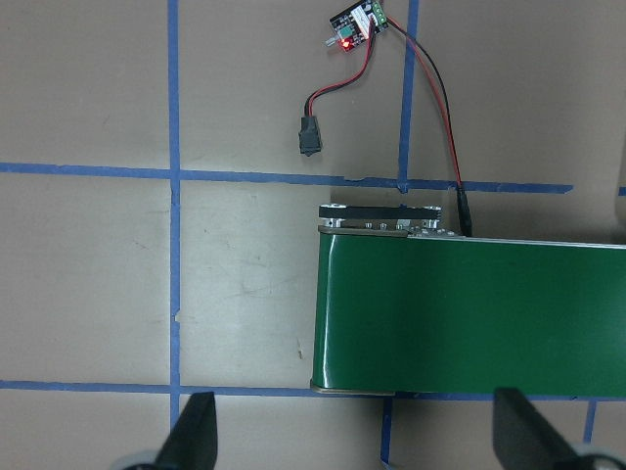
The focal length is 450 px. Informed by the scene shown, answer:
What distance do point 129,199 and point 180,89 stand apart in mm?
125

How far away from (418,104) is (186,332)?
0.349 m

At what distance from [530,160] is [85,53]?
47.2 cm

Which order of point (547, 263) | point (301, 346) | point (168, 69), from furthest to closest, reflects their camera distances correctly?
1. point (301, 346)
2. point (168, 69)
3. point (547, 263)

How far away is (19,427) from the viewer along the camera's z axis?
0.510 metres

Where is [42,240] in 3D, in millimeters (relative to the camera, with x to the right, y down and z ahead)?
(-289, 4, 480)

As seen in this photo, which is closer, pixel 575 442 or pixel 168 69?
pixel 168 69

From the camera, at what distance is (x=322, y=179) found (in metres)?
0.479

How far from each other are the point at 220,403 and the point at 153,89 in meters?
0.347

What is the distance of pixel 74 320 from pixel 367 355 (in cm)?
31.9

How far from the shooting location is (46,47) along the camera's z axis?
45.1cm

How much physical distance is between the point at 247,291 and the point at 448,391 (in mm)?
228

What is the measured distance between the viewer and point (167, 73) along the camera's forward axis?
0.459 metres

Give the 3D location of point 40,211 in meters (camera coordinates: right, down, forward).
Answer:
(-0.288, -0.027, 0.475)

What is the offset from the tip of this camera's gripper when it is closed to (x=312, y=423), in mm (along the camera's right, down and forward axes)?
(-16, 156, 360)

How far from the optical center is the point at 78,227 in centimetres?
47.9

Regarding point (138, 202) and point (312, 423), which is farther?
point (312, 423)

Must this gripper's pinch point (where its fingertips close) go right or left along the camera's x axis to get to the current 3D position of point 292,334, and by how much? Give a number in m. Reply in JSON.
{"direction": "left", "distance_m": 0.038}

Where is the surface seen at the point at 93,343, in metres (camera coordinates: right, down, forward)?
(-0.244, 0.117, 0.498)

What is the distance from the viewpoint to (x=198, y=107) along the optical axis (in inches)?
18.28

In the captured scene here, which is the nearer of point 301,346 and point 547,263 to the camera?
point 547,263

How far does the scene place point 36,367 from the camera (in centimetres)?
50.1

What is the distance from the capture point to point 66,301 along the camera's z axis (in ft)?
1.608

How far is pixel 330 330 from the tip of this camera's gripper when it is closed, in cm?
26.5

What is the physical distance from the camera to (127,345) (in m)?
0.500

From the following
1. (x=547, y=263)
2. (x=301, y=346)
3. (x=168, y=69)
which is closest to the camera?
(x=547, y=263)

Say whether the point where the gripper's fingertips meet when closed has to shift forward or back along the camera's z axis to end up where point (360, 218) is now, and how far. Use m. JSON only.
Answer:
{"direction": "forward", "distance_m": 0.262}
